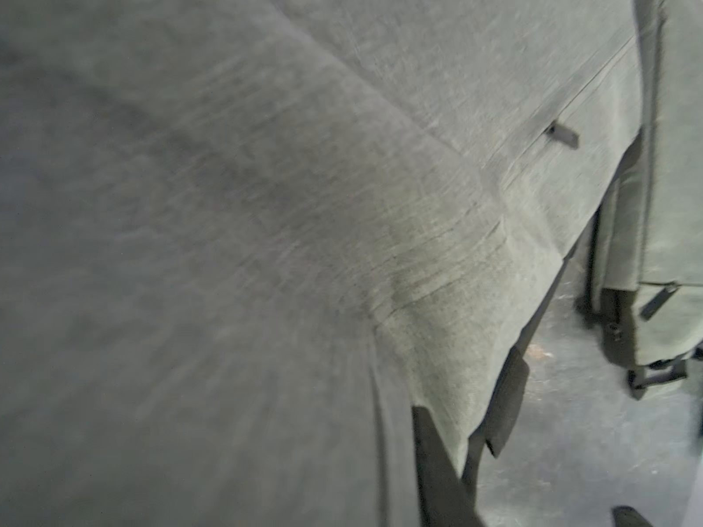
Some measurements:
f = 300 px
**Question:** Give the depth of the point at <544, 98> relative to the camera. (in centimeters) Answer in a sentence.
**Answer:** The photo places the point at <544, 98> at a depth of 13.6 cm.

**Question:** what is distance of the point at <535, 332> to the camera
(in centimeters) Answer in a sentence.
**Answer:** The point at <535, 332> sits 23.8 cm from the camera.

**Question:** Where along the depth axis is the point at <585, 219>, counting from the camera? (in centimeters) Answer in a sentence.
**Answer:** Seen from the camera, the point at <585, 219> lies at a depth of 19.4 cm.

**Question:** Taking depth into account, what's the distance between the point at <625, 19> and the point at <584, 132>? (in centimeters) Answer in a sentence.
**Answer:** Taking depth into account, the point at <625, 19> and the point at <584, 132> are 7.5 cm apart.

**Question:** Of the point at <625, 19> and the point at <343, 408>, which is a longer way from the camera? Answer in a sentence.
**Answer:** Of the pair the point at <625, 19> and the point at <343, 408>, the one farther out is the point at <625, 19>.

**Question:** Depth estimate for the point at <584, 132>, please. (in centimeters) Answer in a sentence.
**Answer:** Measured from the camera, the point at <584, 132> is 16.5 cm away.

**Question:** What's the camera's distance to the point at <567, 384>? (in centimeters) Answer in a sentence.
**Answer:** From the lens, the point at <567, 384> is about 26.7 cm away.

